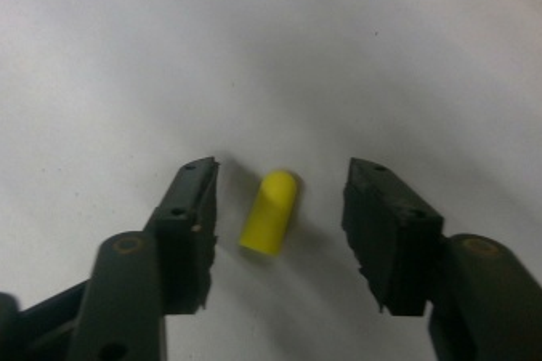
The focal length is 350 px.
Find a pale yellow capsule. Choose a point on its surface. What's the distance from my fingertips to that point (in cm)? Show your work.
Where the fingertips would meet: pixel (273, 188), depth ~ 11.2 cm
Pale yellow capsule: pixel (265, 228), depth ~ 10.0 cm
Forward = object depth - fingertip depth = 10.0 - 11.2 = -1.2 cm
Right of the fingertips ~ -0.3 cm
Down from the fingertips ~ 1.1 cm
Straight-line distance = sqrt(forward**2 + right**2 + down**2) = sqrt((-1.2)**2 + (-0.3)**2 + 1.1**2) = 1.7 cm
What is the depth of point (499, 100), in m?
0.111
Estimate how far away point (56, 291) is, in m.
0.111
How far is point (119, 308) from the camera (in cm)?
5.0
